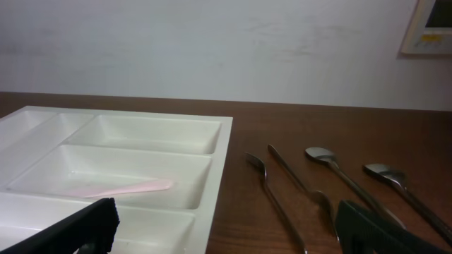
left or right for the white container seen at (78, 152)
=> left
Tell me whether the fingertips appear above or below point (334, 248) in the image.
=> above
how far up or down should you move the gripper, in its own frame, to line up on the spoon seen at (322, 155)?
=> down: 143 millimetres
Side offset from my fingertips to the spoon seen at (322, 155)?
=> right: 171 millimetres
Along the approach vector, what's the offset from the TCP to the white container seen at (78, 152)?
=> 234 millimetres
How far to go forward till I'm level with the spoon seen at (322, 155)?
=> 274 millimetres
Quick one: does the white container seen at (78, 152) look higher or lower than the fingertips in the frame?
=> higher
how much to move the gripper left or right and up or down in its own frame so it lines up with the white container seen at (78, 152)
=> left: 230 millimetres, down: 114 millimetres
